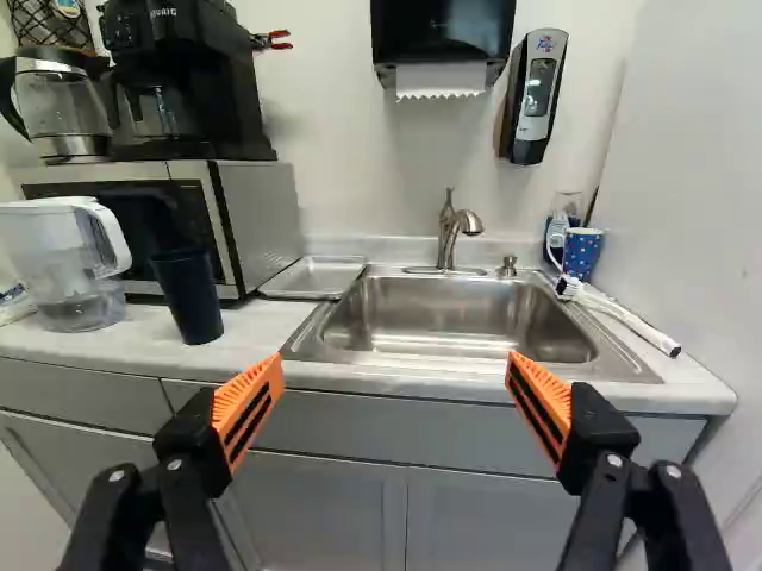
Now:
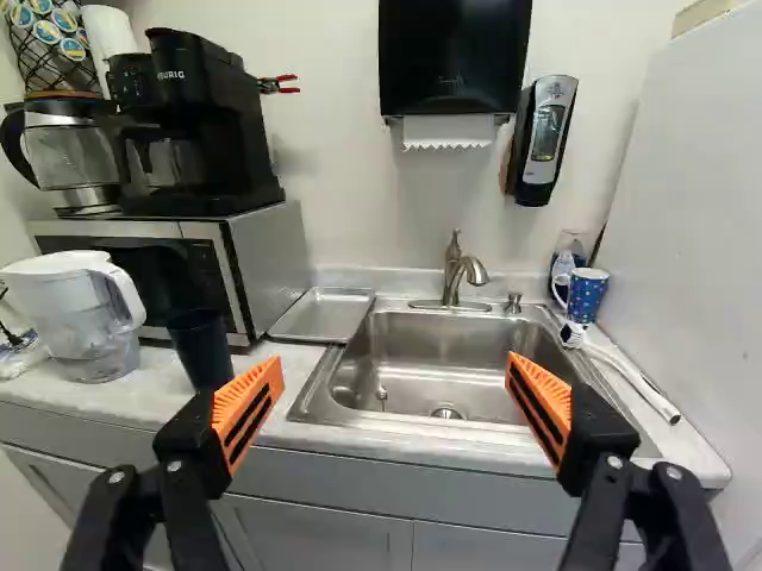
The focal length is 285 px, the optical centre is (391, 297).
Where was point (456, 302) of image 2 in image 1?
[451, 267]
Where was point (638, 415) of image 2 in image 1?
[638, 352]
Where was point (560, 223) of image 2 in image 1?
[553, 185]
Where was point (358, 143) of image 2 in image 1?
[352, 105]
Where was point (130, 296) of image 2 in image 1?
[115, 237]
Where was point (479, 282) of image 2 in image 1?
[473, 231]
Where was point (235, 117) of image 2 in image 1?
[226, 63]
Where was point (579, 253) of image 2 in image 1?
[573, 215]
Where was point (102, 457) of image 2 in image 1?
[86, 413]
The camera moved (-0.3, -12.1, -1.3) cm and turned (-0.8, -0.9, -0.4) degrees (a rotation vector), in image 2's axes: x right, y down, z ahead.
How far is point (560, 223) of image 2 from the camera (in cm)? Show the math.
In image 1: (553, 185)
Lens distortion: small
Without the rotation = (553, 185) rotated by (0.8, 0.9, 0.4) degrees = (561, 180)
Parallax in y = 180 - 223 = -43 px
Pixels from centre = 180 - 297 = -117 px
Depth = (focal length · move down - pixels from centre · move ahead) / parallax = (285 · (-12.1) - (-117) · (-1.3)) / (-43) = (-3448.5 - 152.1) / (-43) = -3600.6 / (-43) = 83.7 cm
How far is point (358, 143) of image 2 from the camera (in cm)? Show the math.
In image 1: (352, 105)
Lens distortion: small
Without the rotation = (352, 105) rotated by (0.8, 0.9, 0.4) degrees = (358, 99)
Parallax in y = 99 - 143 = -44 px
Pixels from centre = 99 - 297 = -198 px
Depth = (focal length · move down - pixels from centre · move ahead) / parallax = (285 · (-12.1) - (-198) · (-1.3)) / (-44) = (-3448.5 - 257.4) / (-44) = -3705.9 / (-44) = 84.2 cm
